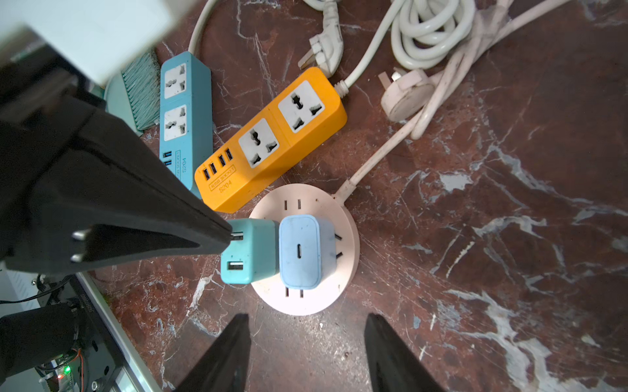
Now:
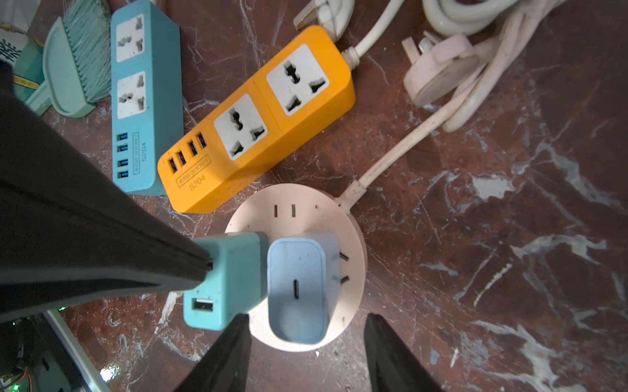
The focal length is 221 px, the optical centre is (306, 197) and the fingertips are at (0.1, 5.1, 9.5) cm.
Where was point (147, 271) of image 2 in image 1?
[193, 229]
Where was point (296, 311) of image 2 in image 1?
[299, 266]
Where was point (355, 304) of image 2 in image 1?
[347, 274]
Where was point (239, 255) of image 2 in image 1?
[261, 232]
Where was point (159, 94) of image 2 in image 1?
[196, 121]
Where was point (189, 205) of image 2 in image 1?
[218, 204]
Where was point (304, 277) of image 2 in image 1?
[304, 242]
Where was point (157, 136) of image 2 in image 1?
[194, 153]
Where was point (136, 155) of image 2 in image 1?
[178, 168]
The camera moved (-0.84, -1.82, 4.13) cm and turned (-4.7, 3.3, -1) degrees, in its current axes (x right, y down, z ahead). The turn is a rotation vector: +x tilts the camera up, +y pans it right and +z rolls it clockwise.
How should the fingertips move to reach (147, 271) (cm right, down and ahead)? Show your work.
Same point in image 1: (193, 229)
Lens distortion: small
Without the rotation = (193, 229) rotated by (4.7, -3.3, 1) degrees = (177, 209)
Shift in y = 209 - 271 = -62 px
Pixels from centre = 209 - 197 = 12 px
Depth = (focal length × move down - pixels from centre × move ahead) / shift = (221 × (-1.82) - 12 × 4.13) / (-62) = (-402.22 - 49.56) / (-62) = -451.78 / (-62) = 7.3 cm
Right of the camera ≈ -5.3 cm
Down from the camera ≈ 2.3 cm
Offset = (right, down, depth) - fingertips = (-5.3, 2.3, 7.3) - (0.1, 5.1, 9.5) = (-5.4, -2.8, -2.2) cm
Between the fingers? no
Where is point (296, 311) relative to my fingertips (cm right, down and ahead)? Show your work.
Same point in image 1: (299, 266)
Lens distortion: small
Without the rotation = (299, 266) rotated by (4.7, -3.3, 1) degrees = (285, 247)
Shift in y = 247 - 311 = -64 px
Pixels from centre = 247 - 197 = 50 px
Depth = (focal length × move down - pixels from centre × move ahead) / shift = (221 × (-1.82) - 50 × 4.13) / (-64) = (-402.22 - 206.5) / (-64) = -608.72 / (-64) = 9.5 cm
Right of the camera ≈ -0.4 cm
Down from the camera ≈ 4.6 cm
Offset = (right, down, depth) - fingertips = (-0.4, 4.6, 9.5) - (0.1, 5.1, 9.5) = (-0.5, -0.5, 0.0) cm
Between the fingers? yes
